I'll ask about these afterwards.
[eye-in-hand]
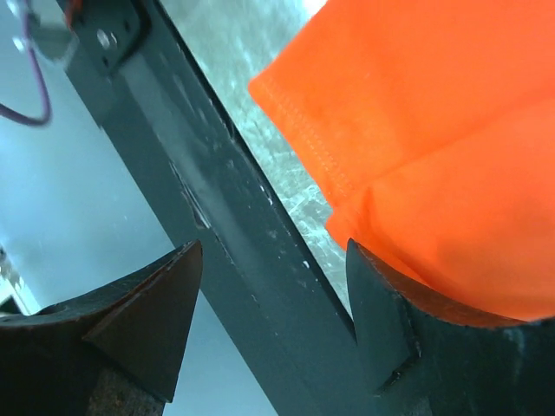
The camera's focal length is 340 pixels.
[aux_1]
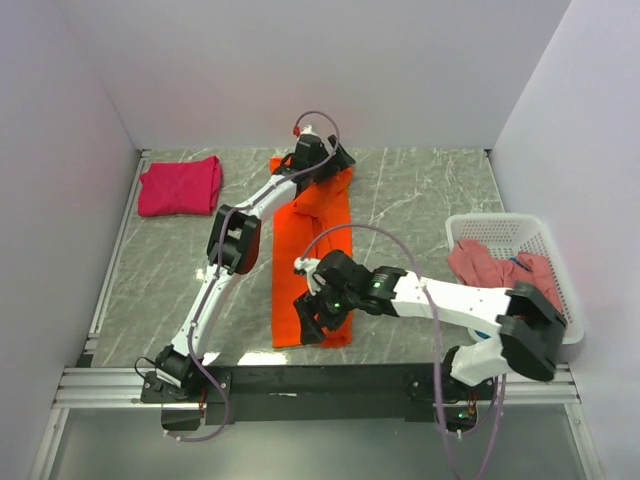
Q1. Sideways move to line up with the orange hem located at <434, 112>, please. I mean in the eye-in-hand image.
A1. 8.1 centimeters to the right

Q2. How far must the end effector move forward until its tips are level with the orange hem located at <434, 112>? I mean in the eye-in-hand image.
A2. 6.7 centimeters

